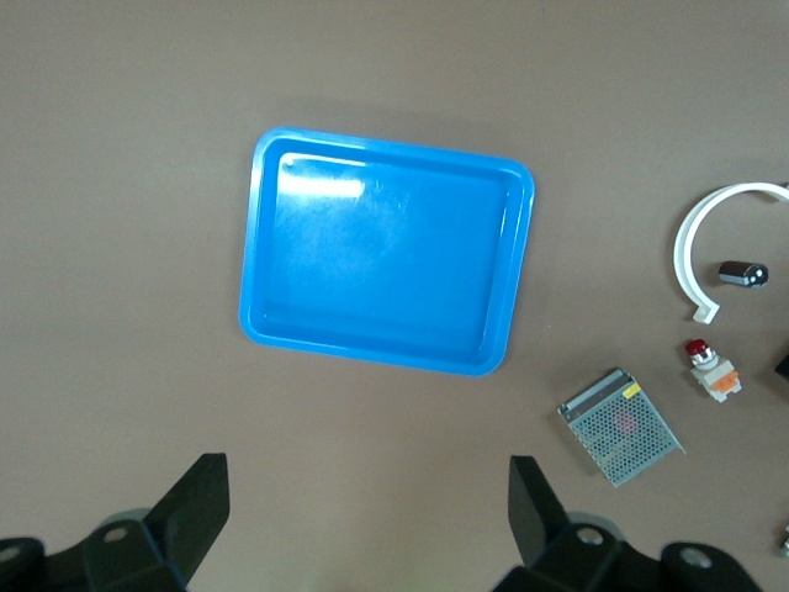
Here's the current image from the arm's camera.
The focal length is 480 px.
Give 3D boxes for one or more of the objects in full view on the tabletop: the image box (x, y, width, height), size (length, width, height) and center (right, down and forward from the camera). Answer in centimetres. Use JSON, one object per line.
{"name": "metal power supply", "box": [557, 369, 125, 117], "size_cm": [12.8, 9.9, 4.0], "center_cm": [28.8, 16.8, 61.2]}
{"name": "blue plastic tray", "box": [239, 128, 295, 248], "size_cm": [33.0, 26.2, 3.0], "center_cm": [-1.3, -5.1, 59.1]}

